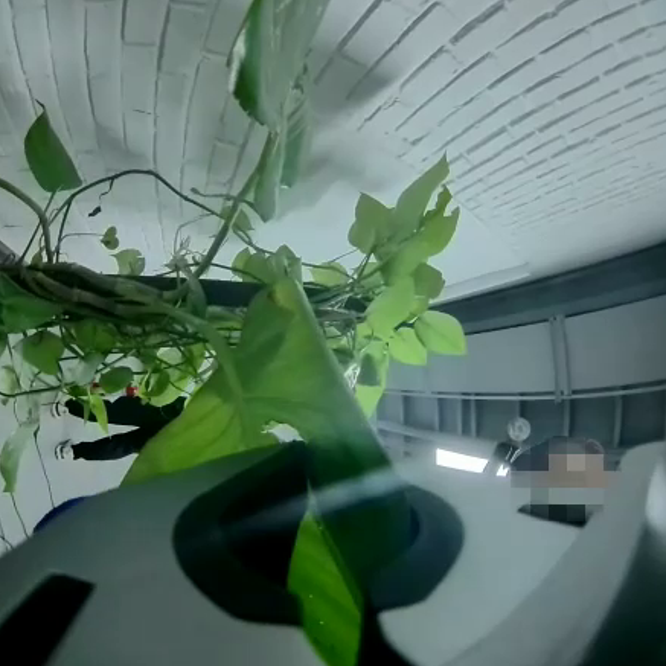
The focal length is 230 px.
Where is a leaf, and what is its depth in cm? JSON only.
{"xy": [439, 329], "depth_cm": 59.4}
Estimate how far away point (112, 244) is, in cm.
41.6
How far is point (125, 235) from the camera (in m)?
0.659
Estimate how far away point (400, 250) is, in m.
0.367
